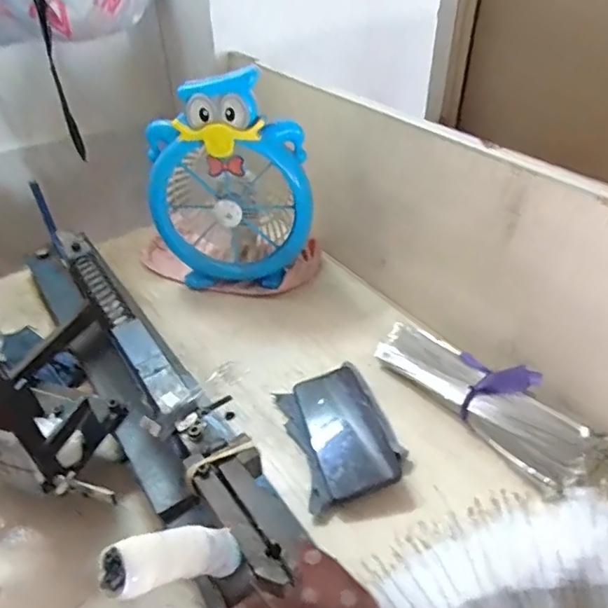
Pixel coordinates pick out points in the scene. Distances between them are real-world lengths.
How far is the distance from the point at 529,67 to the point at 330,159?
1.34 metres

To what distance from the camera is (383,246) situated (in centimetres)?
75.4

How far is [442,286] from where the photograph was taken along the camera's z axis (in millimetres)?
684

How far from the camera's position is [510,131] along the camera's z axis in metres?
1.87

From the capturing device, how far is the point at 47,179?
1.05 metres

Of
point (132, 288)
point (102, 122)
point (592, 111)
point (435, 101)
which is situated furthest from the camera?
point (592, 111)

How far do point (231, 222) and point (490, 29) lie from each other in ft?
4.51

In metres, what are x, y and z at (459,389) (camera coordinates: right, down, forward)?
(0.182, 0.100, 0.604)

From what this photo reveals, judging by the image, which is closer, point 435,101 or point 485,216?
point 485,216

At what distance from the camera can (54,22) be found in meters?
0.75

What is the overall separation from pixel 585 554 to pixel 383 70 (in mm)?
972

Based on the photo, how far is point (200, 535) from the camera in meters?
0.28

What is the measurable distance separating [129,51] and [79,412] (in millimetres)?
775

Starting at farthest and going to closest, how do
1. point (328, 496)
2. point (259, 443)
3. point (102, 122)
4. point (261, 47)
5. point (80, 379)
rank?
point (102, 122) → point (261, 47) → point (80, 379) → point (259, 443) → point (328, 496)

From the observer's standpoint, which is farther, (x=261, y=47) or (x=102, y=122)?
(x=102, y=122)

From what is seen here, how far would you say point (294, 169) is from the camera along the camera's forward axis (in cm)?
70.1

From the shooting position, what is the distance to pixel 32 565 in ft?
1.60

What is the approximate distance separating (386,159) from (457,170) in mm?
125

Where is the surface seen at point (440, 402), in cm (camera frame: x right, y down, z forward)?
(16.3, 11.7, 61.4)

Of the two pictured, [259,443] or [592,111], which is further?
[592,111]

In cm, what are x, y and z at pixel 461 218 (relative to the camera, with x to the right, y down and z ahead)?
(18.4, -10.0, 60.3)

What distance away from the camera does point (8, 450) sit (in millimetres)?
443

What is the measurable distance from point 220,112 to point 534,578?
581 mm
